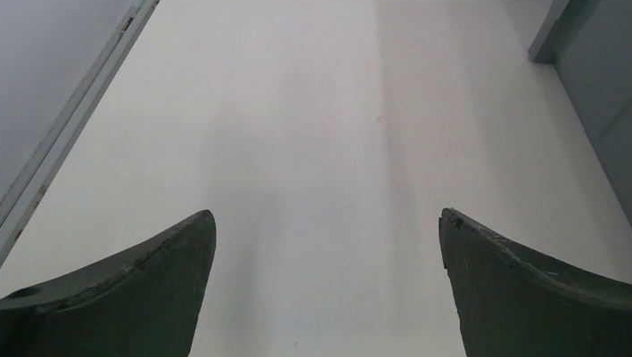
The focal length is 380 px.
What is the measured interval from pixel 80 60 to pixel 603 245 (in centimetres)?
49.1

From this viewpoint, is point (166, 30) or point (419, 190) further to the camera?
point (166, 30)

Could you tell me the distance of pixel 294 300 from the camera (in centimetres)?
23.2

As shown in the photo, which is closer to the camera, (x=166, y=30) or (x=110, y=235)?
(x=110, y=235)

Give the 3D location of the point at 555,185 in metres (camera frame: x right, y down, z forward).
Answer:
(0.181, 0.005, 0.281)

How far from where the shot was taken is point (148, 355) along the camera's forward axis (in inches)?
3.74

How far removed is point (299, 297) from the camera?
9.18 inches

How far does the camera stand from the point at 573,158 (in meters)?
0.30

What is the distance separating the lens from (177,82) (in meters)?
0.35

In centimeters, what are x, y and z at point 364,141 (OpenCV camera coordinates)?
(3.9, -2.9, 30.5)

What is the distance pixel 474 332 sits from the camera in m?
0.11

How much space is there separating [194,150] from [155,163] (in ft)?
0.10

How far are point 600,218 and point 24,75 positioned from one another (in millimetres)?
474

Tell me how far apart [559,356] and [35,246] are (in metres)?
0.29

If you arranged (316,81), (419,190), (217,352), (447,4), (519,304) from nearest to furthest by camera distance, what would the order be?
(519,304) → (217,352) → (419,190) → (316,81) → (447,4)

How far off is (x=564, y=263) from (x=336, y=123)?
0.791 feet

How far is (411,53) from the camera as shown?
37.2 centimetres

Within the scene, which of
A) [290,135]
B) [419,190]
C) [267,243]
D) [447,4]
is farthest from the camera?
[447,4]

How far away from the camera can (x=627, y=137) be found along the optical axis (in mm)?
262

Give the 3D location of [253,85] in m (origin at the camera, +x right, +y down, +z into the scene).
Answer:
(-0.055, -0.084, 0.344)

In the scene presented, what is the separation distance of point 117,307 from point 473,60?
37.5 centimetres

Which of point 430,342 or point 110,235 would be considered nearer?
point 430,342

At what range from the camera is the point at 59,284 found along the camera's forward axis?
0.265 ft
